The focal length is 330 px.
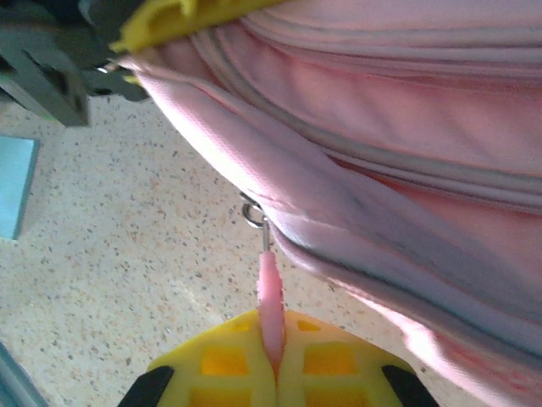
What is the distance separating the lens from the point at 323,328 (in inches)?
3.10

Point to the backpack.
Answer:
[382, 127]

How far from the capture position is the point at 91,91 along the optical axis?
0.106 m

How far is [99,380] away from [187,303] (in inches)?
3.19

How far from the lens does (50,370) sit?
22.2 centimetres

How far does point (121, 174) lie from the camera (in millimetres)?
222

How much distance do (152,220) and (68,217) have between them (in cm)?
7.3

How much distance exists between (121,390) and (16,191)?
16.7 centimetres

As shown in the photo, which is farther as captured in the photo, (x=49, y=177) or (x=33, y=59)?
(x=49, y=177)

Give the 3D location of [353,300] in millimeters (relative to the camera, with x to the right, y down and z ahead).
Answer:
(40, 46, 163)

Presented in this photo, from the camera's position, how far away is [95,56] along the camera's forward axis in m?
0.080

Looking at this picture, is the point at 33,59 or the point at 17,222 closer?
the point at 33,59

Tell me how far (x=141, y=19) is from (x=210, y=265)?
14.0cm

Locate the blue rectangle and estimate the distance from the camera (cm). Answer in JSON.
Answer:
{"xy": [13, 186], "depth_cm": 25.0}

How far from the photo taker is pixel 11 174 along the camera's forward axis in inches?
9.92

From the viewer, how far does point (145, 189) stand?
214mm

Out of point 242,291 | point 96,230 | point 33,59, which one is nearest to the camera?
point 33,59

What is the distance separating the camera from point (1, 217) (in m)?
0.250

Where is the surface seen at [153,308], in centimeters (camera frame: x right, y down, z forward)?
(-7.2, 6.2, 20.1)
